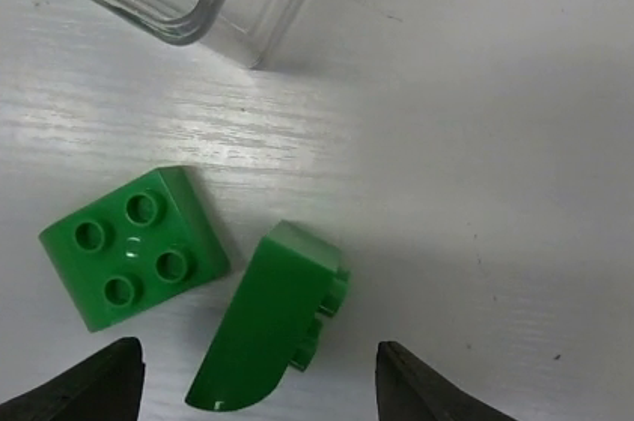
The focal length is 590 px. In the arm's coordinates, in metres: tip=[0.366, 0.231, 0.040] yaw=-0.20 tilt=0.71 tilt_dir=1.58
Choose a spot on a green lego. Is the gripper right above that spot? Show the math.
Green lego: pixel (140, 245)
Spot straight below the gripper: (256, 354)
Error right in the image: about -0.031 m
Error up in the image: about 0.025 m
Image right, in the arm's axes = (cos(yaw), sin(yaw)) = (cos(-0.20), sin(-0.20)) = (0.980, -0.199)
Image up, in the arm's axes = (-sin(yaw), cos(yaw)) = (0.199, 0.980)
Move = error right * image right + error up * image up = -0.031 * (0.980, -0.199) + 0.025 * (0.199, 0.980) = (-0.025, 0.031) m
New position = tip + move = (0.366, 0.231) + (-0.025, 0.031) = (0.341, 0.262) m
Length of the move = sqrt((-0.025)^2 + 0.031^2) = 0.040 m
Lined up (within 0.02 m)? 0.040 >= 0.02, so no
